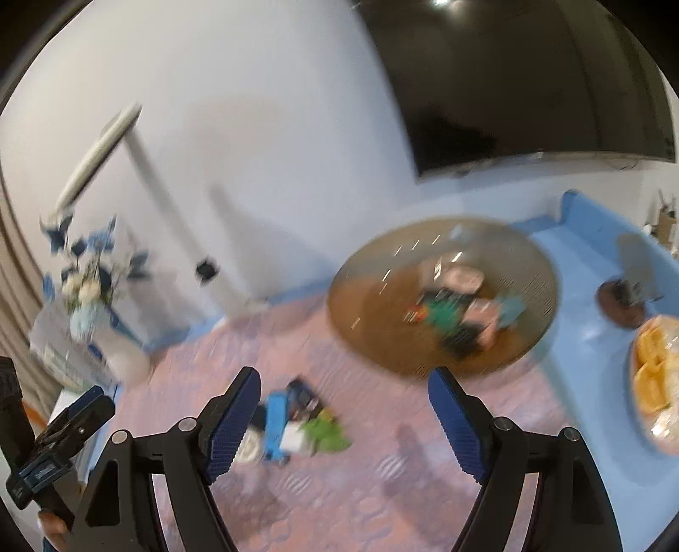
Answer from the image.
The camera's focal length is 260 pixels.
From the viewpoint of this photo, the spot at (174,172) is 0.344 meters away.
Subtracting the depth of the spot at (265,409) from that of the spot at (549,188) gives 0.107 meters.
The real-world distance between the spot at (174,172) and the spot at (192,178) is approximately 0.040 meters.
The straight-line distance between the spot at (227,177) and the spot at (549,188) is 0.626 meters.
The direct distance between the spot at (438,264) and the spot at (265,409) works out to 0.298 meters.
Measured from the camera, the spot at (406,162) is 0.371 meters away.
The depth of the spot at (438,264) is 0.355 meters.
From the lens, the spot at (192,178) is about 0.357 meters away.
